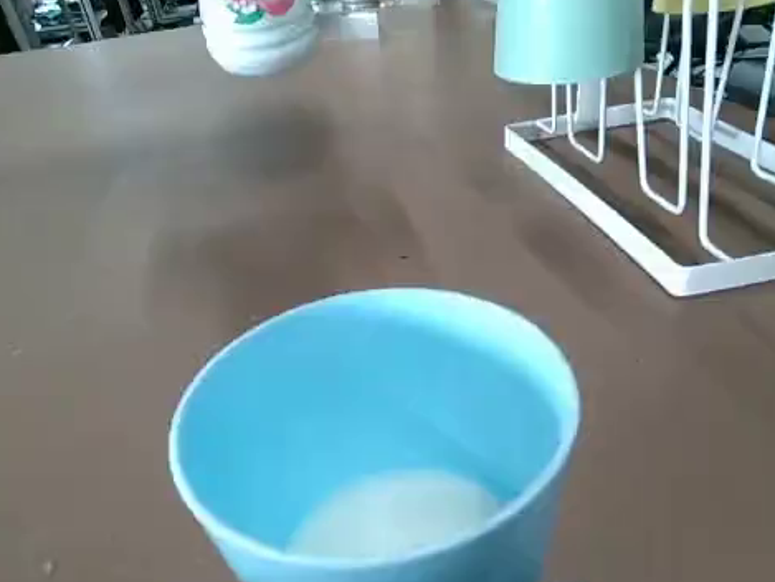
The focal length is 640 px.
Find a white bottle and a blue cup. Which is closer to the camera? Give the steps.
White bottle: at (258, 17), depth ~ 33.5 cm
Blue cup: at (364, 384), depth ~ 15.7 cm
Depths: 15.7 < 33.5
Answer: blue cup
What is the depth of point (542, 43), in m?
0.299
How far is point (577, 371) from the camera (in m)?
0.254
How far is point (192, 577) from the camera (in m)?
0.191
